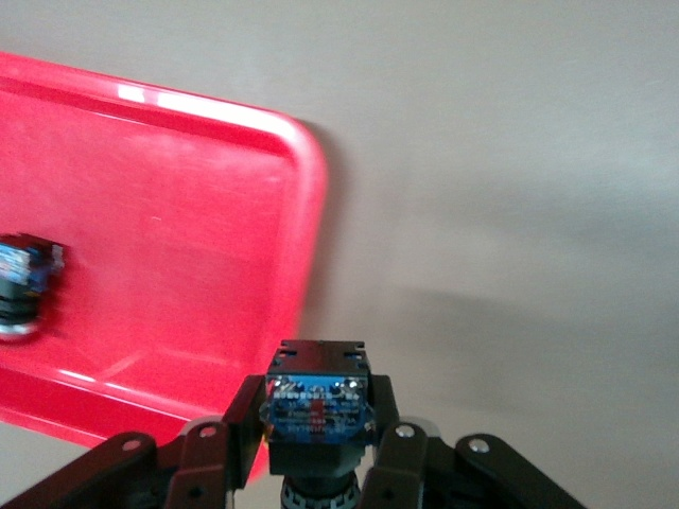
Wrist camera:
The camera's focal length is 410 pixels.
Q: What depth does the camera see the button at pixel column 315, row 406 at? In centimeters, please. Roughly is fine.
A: 12 cm
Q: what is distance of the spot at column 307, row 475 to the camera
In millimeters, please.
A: 126 mm
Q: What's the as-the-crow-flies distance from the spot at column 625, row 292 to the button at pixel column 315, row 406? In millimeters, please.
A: 231 mm
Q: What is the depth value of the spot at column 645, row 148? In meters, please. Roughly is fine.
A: 0.24 m
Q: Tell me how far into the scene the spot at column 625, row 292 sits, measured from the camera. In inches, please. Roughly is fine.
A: 10 in
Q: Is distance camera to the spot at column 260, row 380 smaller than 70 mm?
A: nope
